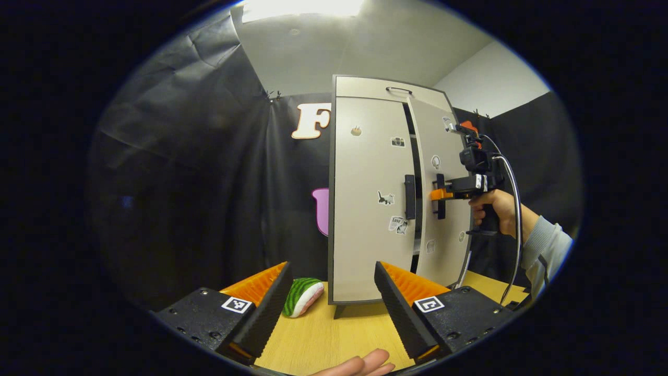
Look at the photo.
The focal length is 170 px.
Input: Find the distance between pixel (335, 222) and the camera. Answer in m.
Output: 0.460 m
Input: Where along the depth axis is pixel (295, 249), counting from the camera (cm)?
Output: 90.7 cm
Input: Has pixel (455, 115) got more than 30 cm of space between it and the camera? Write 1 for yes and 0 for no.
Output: 1
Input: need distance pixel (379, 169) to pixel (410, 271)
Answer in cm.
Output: 39.3 cm
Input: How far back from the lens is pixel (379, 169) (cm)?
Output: 48.1 cm
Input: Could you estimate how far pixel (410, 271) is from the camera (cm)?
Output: 45.1 cm
